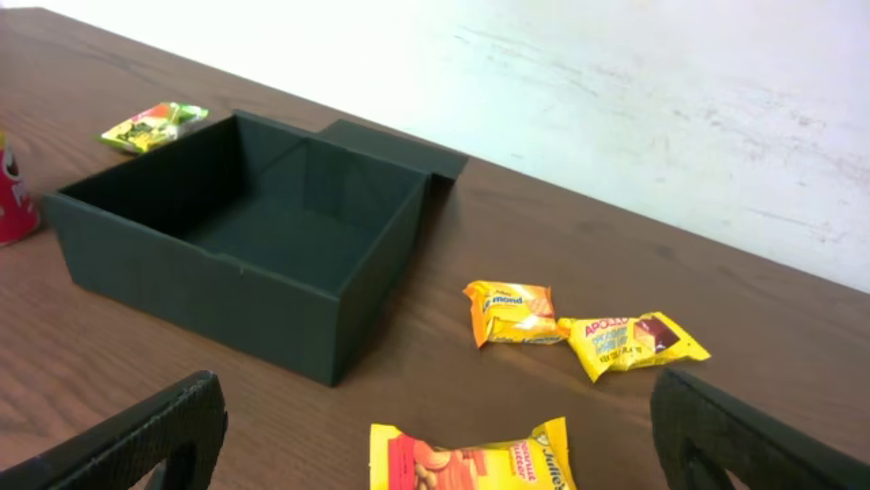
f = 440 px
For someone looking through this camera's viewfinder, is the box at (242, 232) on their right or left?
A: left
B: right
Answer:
A
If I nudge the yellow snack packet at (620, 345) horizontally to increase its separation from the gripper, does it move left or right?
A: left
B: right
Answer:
B
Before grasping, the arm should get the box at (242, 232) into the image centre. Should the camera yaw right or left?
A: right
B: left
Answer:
B
